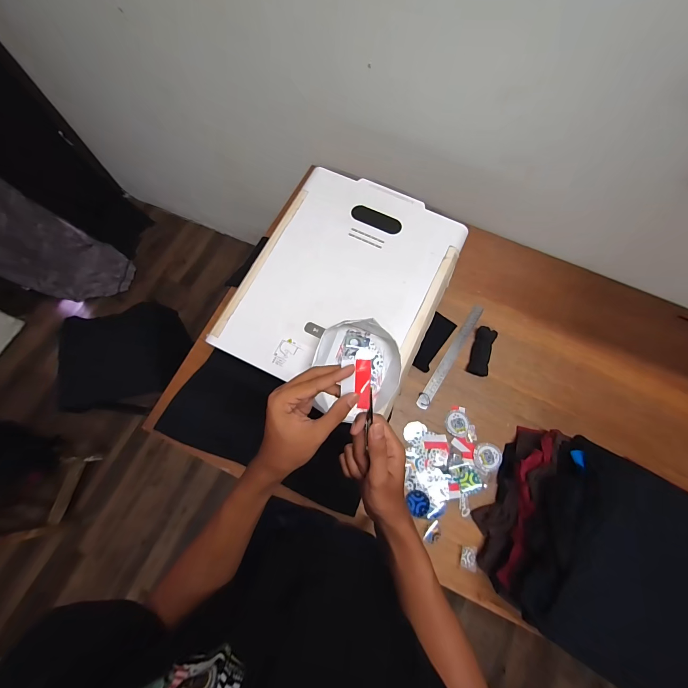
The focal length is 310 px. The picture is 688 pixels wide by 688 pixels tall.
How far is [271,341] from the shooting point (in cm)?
63.4

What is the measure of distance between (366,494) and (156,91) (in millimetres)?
2099

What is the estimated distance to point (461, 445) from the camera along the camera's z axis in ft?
2.45

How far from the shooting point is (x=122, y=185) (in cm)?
182.4

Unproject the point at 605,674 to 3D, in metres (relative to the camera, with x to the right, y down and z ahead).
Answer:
(0.487, 0.615, 0.575)

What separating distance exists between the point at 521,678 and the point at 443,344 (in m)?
1.47

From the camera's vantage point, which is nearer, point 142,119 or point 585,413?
point 585,413

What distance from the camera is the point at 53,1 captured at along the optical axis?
1258 millimetres

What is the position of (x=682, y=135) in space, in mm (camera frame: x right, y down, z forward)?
(631, -390, 576)

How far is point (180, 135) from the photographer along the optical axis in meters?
1.68

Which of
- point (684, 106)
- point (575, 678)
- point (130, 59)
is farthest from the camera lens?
point (130, 59)

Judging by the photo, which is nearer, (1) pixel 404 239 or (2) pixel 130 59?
(1) pixel 404 239

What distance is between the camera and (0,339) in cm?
162.0

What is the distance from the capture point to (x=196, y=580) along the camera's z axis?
0.34 m

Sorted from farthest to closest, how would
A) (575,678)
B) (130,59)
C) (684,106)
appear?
(130,59)
(575,678)
(684,106)

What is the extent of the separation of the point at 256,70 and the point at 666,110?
1.77 meters

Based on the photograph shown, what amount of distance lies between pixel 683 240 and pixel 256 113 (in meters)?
1.92

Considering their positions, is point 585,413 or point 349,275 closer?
point 349,275

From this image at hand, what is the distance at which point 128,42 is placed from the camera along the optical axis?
1.43 meters

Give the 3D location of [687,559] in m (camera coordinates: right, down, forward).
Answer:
(0.633, 0.397, 0.569)

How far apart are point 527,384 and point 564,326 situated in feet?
0.64

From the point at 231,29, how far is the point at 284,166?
60.6 cm

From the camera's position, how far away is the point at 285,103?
169.1cm
